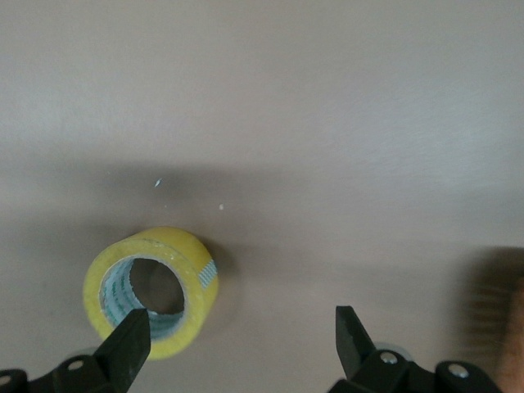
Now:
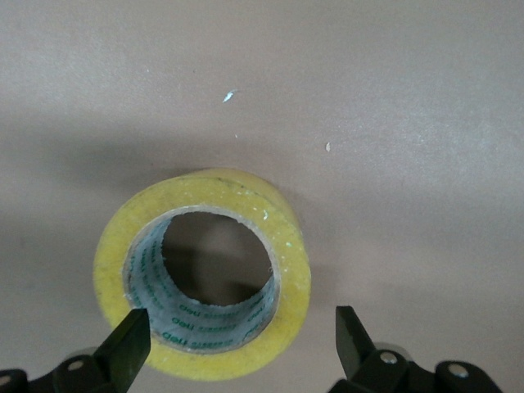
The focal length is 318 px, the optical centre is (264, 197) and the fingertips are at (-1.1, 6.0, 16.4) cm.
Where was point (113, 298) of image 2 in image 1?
[95, 313]
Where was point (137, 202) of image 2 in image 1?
[103, 256]
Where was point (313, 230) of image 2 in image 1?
[221, 259]
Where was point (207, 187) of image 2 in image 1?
[139, 244]
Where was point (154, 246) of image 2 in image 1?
[122, 279]
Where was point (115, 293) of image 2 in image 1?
[96, 310]
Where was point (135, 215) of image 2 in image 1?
[102, 263]
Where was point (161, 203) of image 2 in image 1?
[115, 255]
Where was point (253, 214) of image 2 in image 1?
[165, 256]
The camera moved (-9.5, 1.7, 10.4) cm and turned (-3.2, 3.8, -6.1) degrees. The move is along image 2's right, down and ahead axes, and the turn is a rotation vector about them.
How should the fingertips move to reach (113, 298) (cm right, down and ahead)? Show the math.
In image 1: (95, 313)
Lens distortion: small
With the camera's turn undone = (95, 313) rotated by (3.2, -3.8, 6.1) degrees = (59, 277)
Shift in x = 59 - 113 = -54 px
Pixels from centre = 59 - 264 = -205 px
Depth = (focal length * move right - pixels from centre * move ahead) / shift = (318 * (-9.5) - (-205) * 10.4) / (-54) = (-3021 - (-2132)) / (-54) = -889 / (-54) = 16.5 cm
Right of the camera = (x - centre x) * depth / focal length = (113 - 264) * 16.5 / 318 = -7.8 cm
Down from the camera = (y - centre y) * depth / focal length = (298 - 197) * 16.5 / 318 = 5.2 cm
Offset = (right, down, depth) - fingertips = (-7.8, 5.2, 16.5) - (-1.1, 6.0, 16.4) = (-6.7, -0.8, 0.1) cm
If I closed now, would that point be between the fingertips? no
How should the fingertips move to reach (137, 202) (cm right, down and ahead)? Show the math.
In image 1: (103, 256)
Lens distortion: small
With the camera's turn undone = (103, 256) rotated by (3.2, -3.8, 6.1) degrees = (72, 221)
Shift in x = 72 - 137 = -65 px
Pixels from centre = 72 - 264 = -192 px
Depth = (focal length * move right - pixels from centre * move ahead) / shift = (318 * (-9.5) - (-192) * 10.4) / (-65) = (-3021 - (-1996.8)) / (-65) = -1024.2 / (-65) = 15.8 cm
Right of the camera = (x - centre x) * depth / focal length = (137 - 264) * 15.8 / 318 = -6.3 cm
Down from the camera = (y - centre y) * depth / focal length = (202 - 197) * 15.8 / 318 = 0.2 cm
Offset = (right, down, depth) - fingertips = (-6.3, 0.2, 15.8) - (-1.1, 6.0, 16.4) = (-5.2, -5.8, -0.6) cm
If I closed now, would that point be between the fingertips? no
